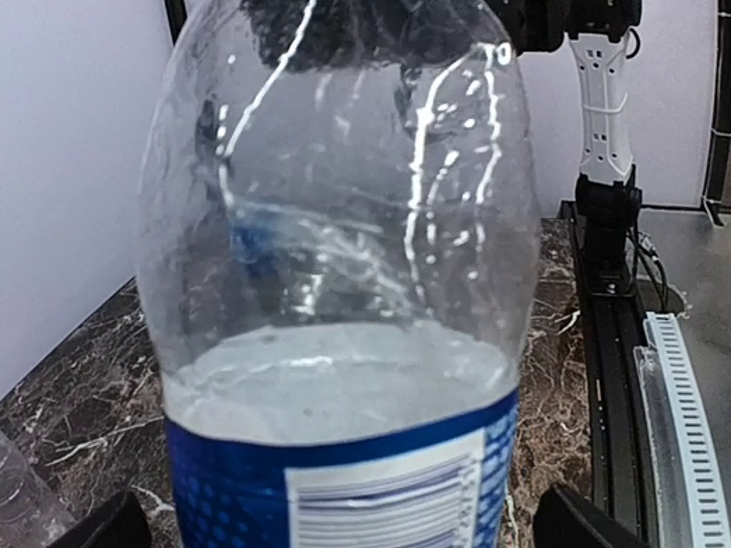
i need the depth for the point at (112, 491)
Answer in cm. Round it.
Its depth is about 39 cm.
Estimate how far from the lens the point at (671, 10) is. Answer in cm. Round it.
That's 60 cm.
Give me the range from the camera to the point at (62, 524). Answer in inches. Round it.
That's 12 in.
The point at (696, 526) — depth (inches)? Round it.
11 in from the camera.
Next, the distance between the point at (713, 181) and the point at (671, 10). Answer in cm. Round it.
roughly 31 cm
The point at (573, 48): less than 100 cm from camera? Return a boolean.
True
